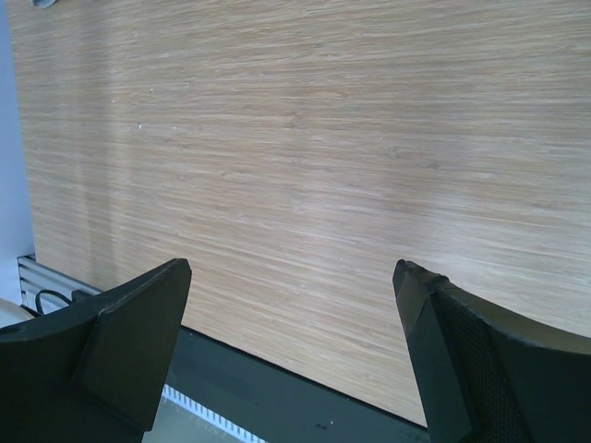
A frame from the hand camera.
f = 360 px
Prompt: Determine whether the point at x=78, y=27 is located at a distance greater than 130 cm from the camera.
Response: No

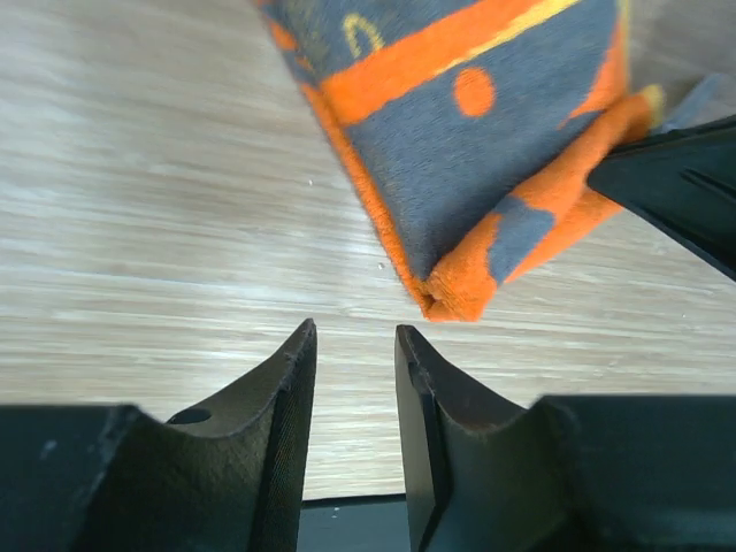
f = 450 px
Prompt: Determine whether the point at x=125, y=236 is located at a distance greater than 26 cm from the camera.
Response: No

